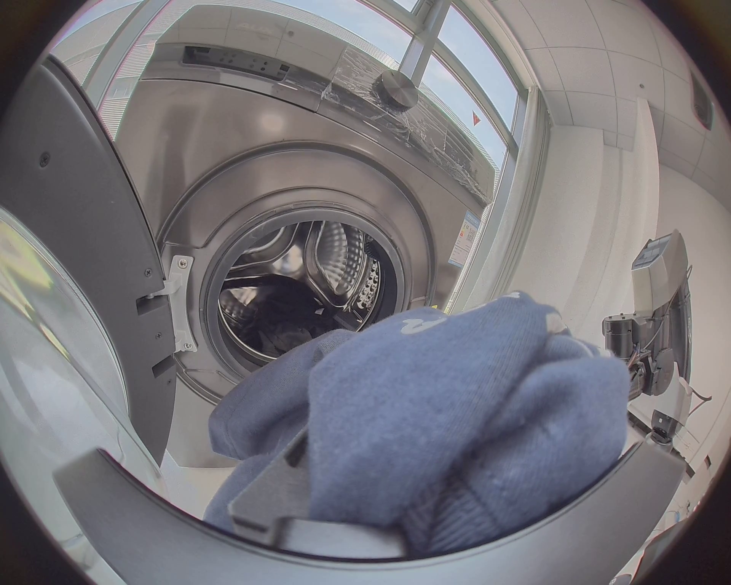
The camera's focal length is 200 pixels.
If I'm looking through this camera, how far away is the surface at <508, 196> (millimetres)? 1503 mm
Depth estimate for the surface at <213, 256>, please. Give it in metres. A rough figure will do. 0.18 m
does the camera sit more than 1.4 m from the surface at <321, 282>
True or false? false
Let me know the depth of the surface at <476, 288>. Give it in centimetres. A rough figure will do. 178 cm
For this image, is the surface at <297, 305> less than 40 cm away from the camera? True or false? false
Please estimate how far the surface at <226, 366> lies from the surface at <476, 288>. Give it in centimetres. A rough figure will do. 202 cm
